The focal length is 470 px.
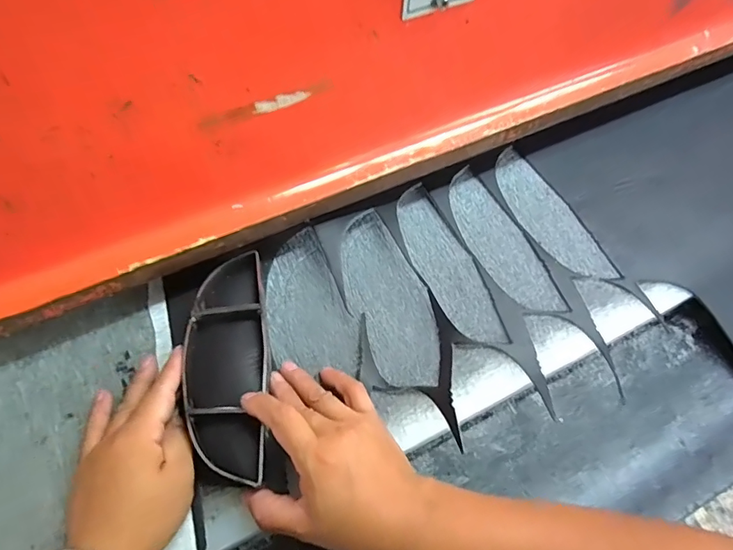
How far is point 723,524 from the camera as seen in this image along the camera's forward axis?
0.37 m

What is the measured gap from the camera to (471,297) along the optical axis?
0.44m

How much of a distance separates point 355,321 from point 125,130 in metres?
0.23

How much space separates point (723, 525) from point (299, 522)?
33.3cm

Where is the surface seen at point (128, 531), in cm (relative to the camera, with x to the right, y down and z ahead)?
(-14.5, 15.6, 28.5)

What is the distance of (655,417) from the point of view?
426mm

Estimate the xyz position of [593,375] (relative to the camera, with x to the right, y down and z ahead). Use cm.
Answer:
(21.5, 9.5, 44.2)

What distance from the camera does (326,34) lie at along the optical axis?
311 mm

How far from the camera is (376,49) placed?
0.34m

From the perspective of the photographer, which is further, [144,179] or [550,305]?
[550,305]

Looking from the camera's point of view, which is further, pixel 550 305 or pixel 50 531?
pixel 550 305

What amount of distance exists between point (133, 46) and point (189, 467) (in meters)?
0.27

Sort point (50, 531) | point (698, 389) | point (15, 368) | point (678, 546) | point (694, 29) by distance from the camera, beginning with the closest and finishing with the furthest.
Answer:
point (678, 546) < point (50, 531) < point (15, 368) < point (698, 389) < point (694, 29)

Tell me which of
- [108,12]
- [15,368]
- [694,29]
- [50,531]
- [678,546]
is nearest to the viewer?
[108,12]

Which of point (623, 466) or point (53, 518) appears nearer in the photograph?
point (53, 518)

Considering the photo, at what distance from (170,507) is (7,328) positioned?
0.18m

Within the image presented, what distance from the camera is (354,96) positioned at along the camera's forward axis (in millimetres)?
361

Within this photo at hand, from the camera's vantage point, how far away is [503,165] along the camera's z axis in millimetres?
519

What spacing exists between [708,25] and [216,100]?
0.54 metres

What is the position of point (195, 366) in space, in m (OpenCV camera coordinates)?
(-0.138, 0.074, 0.378)

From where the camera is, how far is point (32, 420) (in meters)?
0.36

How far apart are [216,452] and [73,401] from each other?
0.13m

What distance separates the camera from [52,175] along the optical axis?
28.8cm
